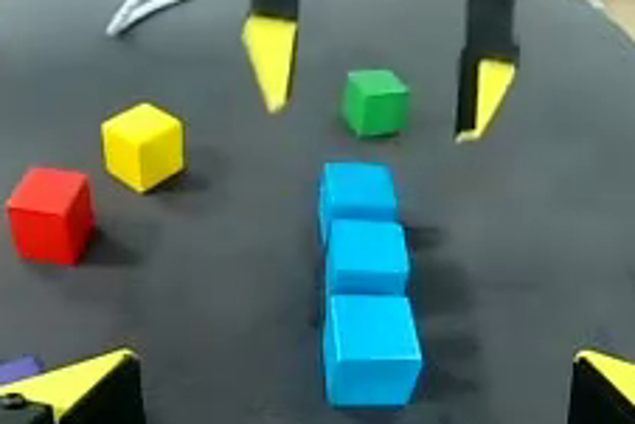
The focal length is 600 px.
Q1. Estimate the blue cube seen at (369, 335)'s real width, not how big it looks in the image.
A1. 32 millimeters.

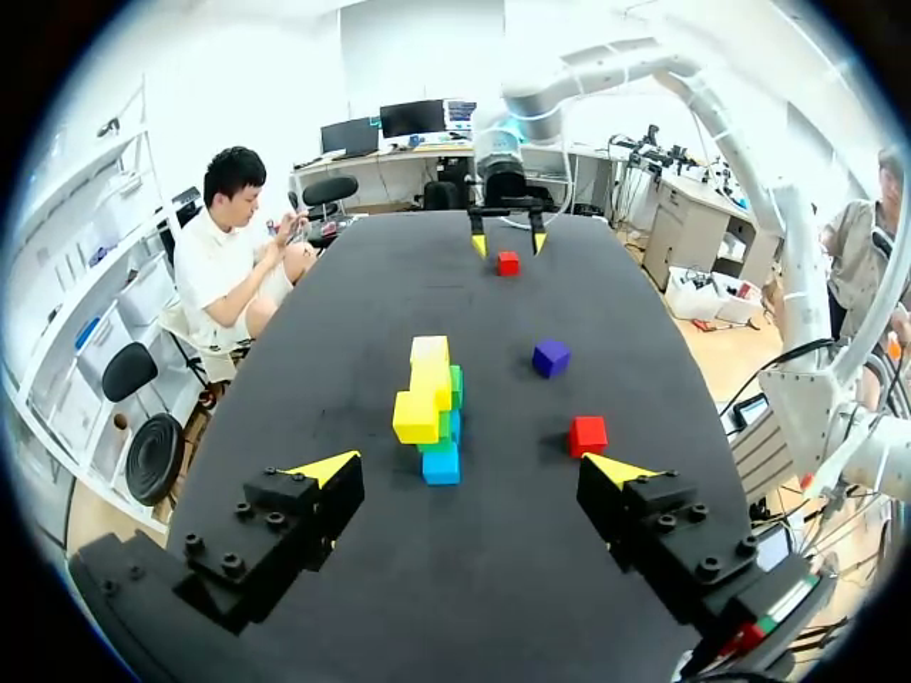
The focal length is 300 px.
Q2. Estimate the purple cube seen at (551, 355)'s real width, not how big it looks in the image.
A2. 44 millimeters.

